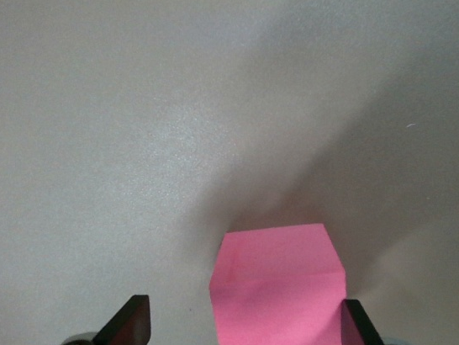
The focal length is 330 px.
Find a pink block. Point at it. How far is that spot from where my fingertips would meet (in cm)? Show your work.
Where the fingertips would meet: at (246, 314), depth ≈ 16.4 cm
Pink block: at (277, 284), depth ≈ 14.0 cm
Ahead = object depth - fingertip depth = 14.0 - 16.4 = -2.4 cm
Right of the fingertips ≈ 1.5 cm
Down from the fingertips ≈ -2.2 cm
Distance = sqrt(ahead^2 + right^2 + down^2) = sqrt((-2.4)^2 + 1.5^2 + (-2.2)^2) = 3.6 cm
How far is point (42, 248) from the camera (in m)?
0.205
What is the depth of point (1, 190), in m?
0.196
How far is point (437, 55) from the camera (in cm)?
17.1
